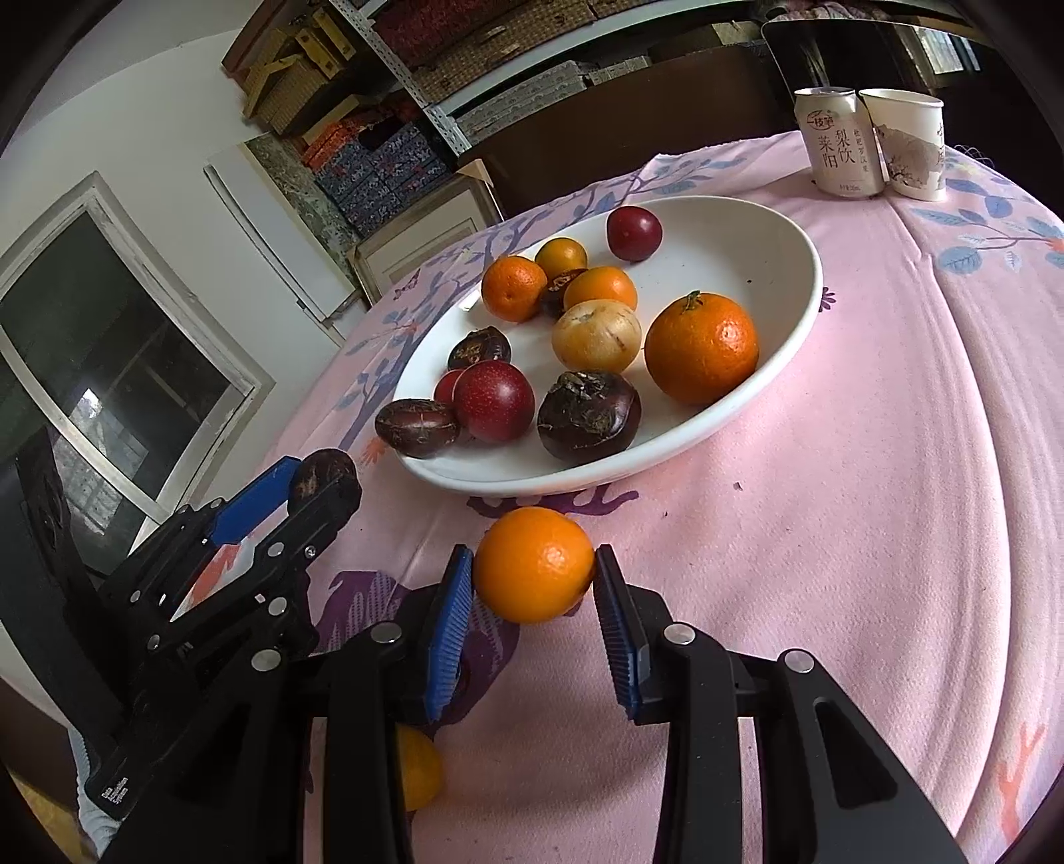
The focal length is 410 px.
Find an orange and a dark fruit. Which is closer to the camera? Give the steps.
Orange: pixel (533, 562), depth ≈ 10.8 cm
Dark fruit: pixel (589, 418), depth ≈ 15.1 cm
Compare the depths: 10.8 < 15.1
Closer: orange
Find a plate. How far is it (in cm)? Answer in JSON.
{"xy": [740, 250], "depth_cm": 20.2}
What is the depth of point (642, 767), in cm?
9.3
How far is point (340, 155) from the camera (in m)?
1.081
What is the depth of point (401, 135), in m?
1.002
